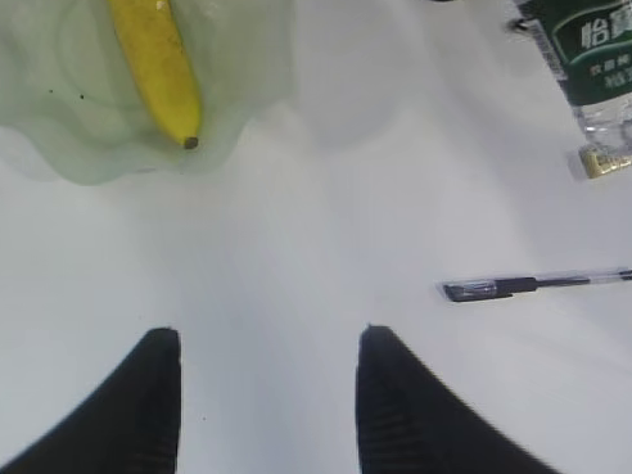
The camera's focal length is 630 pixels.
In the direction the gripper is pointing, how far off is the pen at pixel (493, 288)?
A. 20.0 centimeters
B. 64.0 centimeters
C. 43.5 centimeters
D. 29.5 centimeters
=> D. 29.5 centimeters
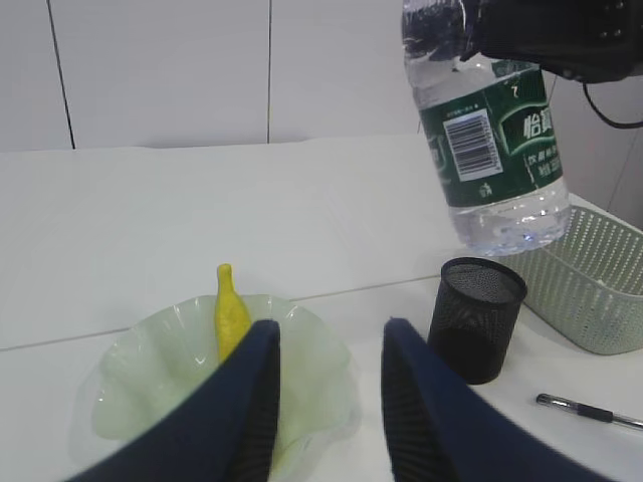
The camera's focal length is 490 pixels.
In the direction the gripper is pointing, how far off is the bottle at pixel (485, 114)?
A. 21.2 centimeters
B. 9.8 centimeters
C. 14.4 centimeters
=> C. 14.4 centimeters
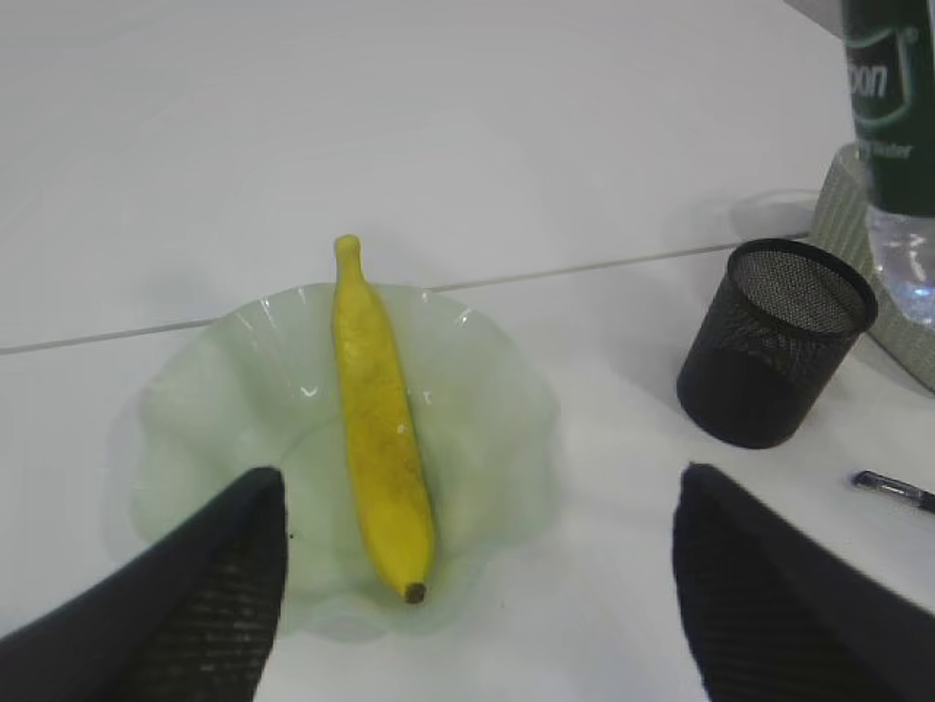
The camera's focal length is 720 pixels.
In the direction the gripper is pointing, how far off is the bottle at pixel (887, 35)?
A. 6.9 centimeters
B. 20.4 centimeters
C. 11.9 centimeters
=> A. 6.9 centimeters
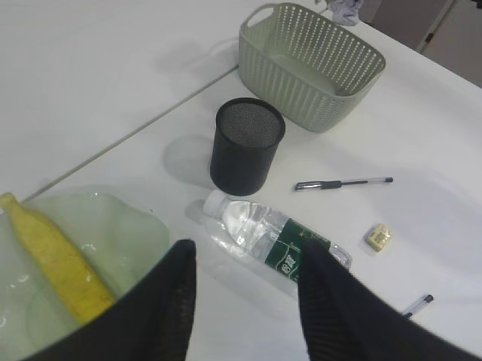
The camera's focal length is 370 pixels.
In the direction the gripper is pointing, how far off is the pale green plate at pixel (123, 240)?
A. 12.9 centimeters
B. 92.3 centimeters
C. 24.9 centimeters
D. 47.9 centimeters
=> C. 24.9 centimeters
